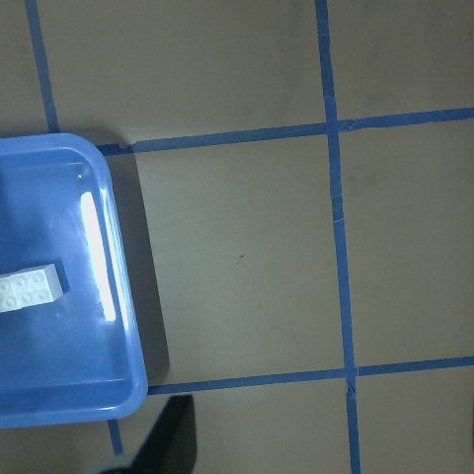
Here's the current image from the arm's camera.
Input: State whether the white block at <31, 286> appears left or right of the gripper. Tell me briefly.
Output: Left, judging by the image.
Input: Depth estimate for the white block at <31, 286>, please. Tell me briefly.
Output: Roughly 413 millimeters.
